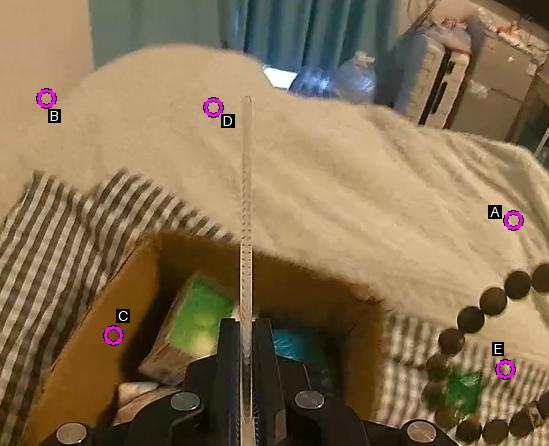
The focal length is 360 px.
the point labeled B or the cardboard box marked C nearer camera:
the cardboard box marked C
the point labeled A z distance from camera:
61 cm
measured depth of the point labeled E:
40 cm
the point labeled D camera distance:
64 cm
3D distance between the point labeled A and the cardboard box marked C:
71 cm
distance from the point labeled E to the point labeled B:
94 cm
